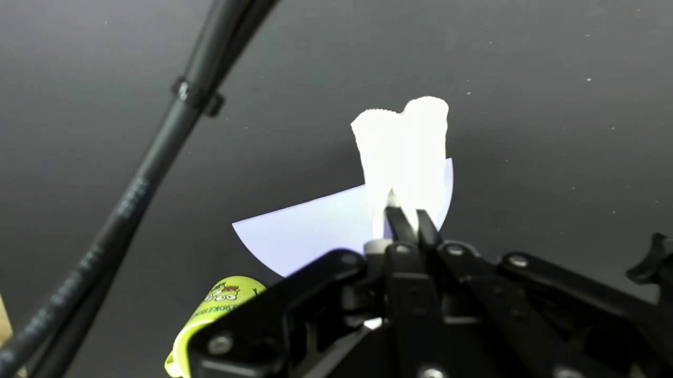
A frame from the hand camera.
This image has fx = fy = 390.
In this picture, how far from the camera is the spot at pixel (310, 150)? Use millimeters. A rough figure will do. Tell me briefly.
Maybe 427 millimetres.
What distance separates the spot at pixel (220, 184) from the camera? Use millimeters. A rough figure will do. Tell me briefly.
It's about 441 millimetres away.
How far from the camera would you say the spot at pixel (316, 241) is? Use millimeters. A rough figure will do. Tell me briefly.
Depth: 455 millimetres.
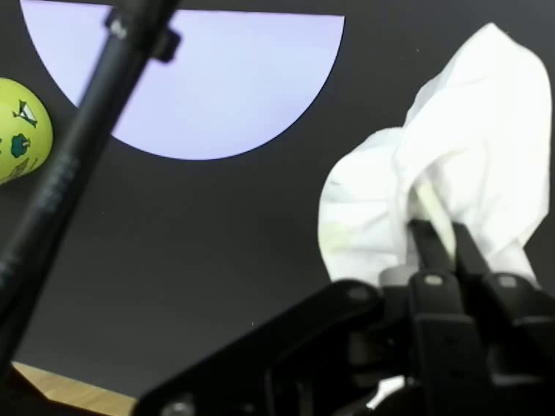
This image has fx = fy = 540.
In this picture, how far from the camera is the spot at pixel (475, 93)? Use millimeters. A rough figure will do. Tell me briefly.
Maybe 168 millimetres.
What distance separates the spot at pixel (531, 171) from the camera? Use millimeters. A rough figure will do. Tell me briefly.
It's about 165 millimetres away.
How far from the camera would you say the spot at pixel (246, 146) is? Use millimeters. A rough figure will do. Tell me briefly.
Depth: 458 millimetres.
